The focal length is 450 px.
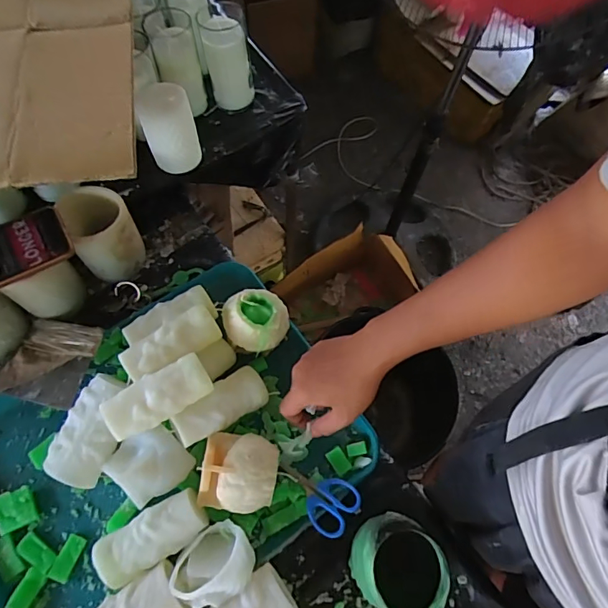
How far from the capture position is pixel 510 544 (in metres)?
0.443

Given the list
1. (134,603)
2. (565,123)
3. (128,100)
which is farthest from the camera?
(565,123)

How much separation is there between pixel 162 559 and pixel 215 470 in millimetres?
110

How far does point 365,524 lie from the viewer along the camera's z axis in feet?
1.675

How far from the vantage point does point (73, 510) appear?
52.1 cm

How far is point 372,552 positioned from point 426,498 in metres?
0.147

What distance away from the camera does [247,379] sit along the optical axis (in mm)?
545

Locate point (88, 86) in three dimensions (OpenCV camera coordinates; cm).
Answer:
(-25.3, -25.5, 52.7)

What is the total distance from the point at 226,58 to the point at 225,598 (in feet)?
2.228

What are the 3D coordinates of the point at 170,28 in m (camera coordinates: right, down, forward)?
(-0.185, -0.381, 0.622)

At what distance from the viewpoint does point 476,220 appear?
1545 millimetres

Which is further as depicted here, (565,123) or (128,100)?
(565,123)

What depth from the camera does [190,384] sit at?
0.487 meters

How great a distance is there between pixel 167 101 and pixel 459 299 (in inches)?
17.27

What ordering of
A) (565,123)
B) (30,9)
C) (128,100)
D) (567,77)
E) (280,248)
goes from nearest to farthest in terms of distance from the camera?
1. (128,100)
2. (30,9)
3. (280,248)
4. (567,77)
5. (565,123)

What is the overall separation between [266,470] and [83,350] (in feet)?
0.893

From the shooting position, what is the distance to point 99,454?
19.85 inches

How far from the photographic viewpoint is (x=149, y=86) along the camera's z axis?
598 mm

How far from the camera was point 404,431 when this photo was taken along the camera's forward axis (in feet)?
3.869

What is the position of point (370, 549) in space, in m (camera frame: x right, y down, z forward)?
(0.066, 0.243, 0.444)

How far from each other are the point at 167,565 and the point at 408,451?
0.807 metres

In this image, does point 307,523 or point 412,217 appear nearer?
point 307,523

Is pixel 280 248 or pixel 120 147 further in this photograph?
pixel 280 248
